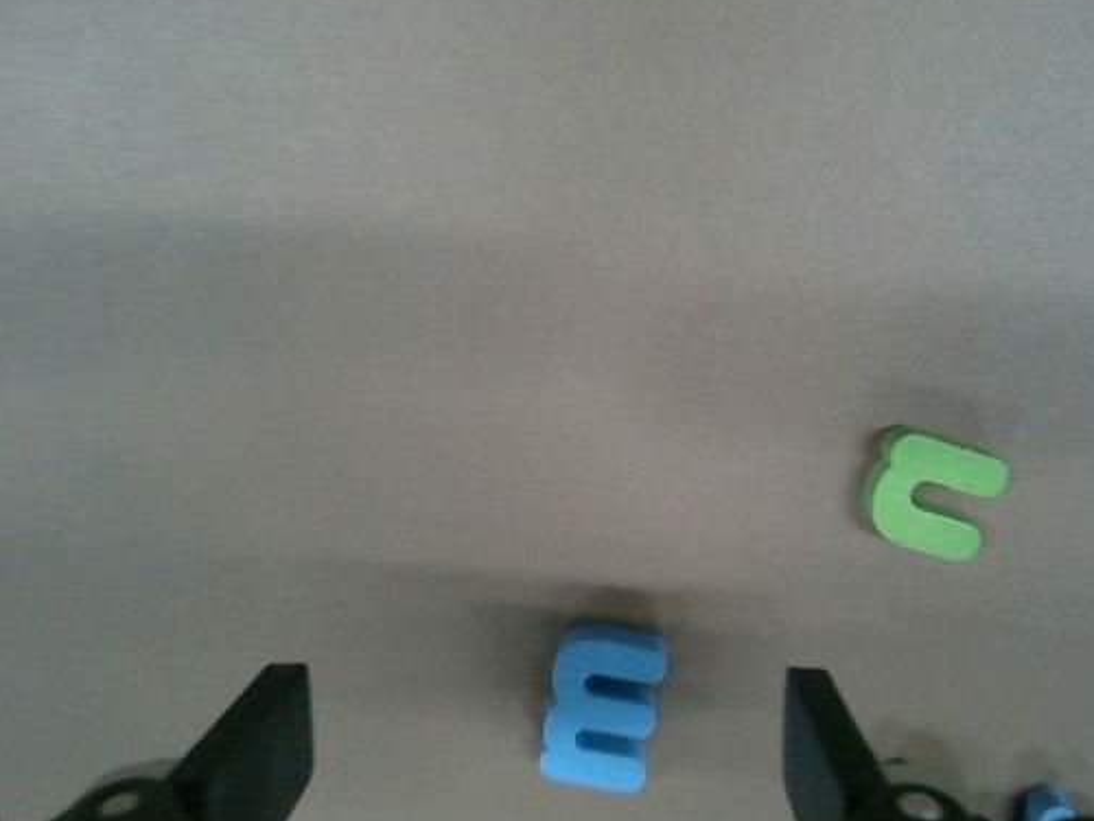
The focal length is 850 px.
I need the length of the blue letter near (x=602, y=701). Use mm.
39 mm
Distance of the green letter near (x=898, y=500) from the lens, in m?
0.170 m
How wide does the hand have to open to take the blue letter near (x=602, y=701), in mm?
23 mm
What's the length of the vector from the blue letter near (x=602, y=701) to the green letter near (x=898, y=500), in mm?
76 mm
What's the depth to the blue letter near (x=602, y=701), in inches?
7.3 in
